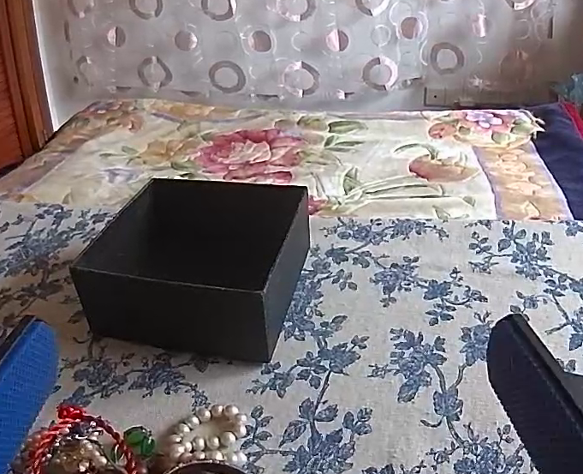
- From this vantage point, how far off is point x=154, y=402? In meters, please. Round it.
- 0.3 m
- is there a flowered quilt here
- yes
- From the camera's point of view, is point x=431, y=404 more than 0.2 m away?
- yes
- Locate an open black box and estimate the distance from the camera (meters).
- x=196, y=266, 0.4 m
